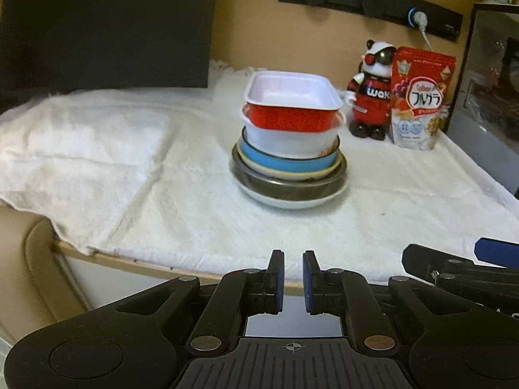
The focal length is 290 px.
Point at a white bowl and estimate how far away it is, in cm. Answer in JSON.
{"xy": [283, 144], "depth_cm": 36.0}
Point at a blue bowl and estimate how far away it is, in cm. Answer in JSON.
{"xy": [266, 160], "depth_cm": 37.4}
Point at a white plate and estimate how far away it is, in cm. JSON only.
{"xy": [283, 204], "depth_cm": 39.8}
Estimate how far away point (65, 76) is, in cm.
56.2
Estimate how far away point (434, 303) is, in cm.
7.6
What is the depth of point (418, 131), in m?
0.658
